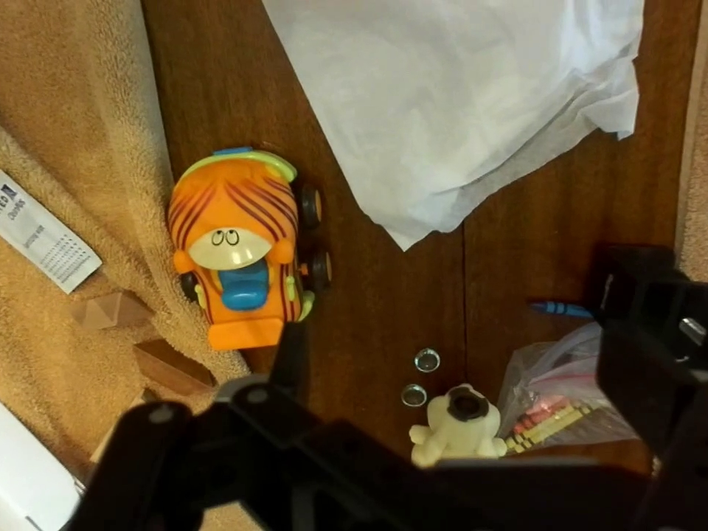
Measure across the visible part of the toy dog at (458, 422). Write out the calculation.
Real size ≈ 6.9 cm
Edge pixels: (409, 430), (500, 417)
Size in pixels = sqrt((500 - 409)^2 + (430 - 417)^2) = 92 px
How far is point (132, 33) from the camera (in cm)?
31.8
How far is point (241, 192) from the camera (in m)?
0.309
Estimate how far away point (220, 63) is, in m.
0.333
